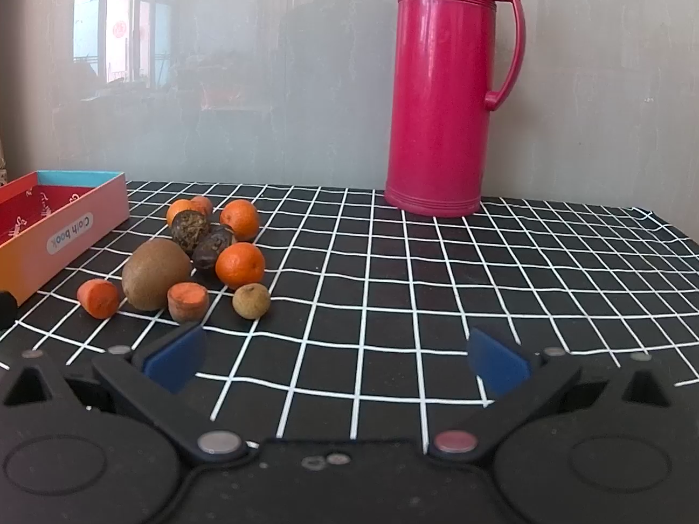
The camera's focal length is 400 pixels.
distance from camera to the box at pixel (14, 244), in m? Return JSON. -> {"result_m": 0.255}
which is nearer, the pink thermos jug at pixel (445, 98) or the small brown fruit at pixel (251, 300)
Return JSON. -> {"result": "small brown fruit"}
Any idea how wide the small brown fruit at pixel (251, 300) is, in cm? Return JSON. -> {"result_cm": 2.8}
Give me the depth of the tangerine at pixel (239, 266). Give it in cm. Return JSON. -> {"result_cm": 30.9}
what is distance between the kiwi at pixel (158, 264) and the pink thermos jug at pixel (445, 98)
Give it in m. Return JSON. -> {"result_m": 0.364}
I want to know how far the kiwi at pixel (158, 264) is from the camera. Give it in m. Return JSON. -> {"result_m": 0.279}
